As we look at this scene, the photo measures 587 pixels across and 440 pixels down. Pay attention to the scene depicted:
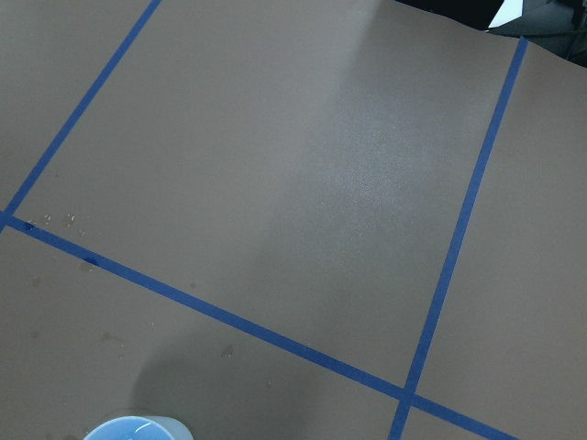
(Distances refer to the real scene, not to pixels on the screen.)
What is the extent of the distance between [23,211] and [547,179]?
0.51m

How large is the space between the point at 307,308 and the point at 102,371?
18.2cm

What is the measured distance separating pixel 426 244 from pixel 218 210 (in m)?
0.20

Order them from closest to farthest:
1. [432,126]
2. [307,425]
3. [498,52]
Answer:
[307,425] → [432,126] → [498,52]

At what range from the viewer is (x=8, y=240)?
389 millimetres

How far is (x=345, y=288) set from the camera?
38.3 centimetres

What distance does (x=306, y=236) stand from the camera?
396 mm

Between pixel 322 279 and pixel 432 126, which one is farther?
pixel 432 126

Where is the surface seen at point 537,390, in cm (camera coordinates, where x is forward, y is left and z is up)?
(36.0, -20.8, -14.7)

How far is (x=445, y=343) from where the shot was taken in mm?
370

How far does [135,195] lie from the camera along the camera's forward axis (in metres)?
0.40

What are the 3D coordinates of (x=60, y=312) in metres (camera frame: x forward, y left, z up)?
(0.371, 0.205, -0.082)

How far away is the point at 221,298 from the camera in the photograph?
377mm

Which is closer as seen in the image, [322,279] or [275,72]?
[322,279]

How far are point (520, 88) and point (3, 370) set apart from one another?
563 mm

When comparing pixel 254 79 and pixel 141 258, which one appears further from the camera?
pixel 254 79

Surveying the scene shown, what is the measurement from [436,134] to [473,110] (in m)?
0.05

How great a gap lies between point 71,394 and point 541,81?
548 millimetres

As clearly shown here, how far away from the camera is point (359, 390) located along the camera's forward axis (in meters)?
0.36

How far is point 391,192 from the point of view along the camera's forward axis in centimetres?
41.1

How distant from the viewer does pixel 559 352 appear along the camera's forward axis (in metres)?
0.37

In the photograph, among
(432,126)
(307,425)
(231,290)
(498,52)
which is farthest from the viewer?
(498,52)

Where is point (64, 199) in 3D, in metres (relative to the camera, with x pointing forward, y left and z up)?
(0.402, 0.218, 0.018)
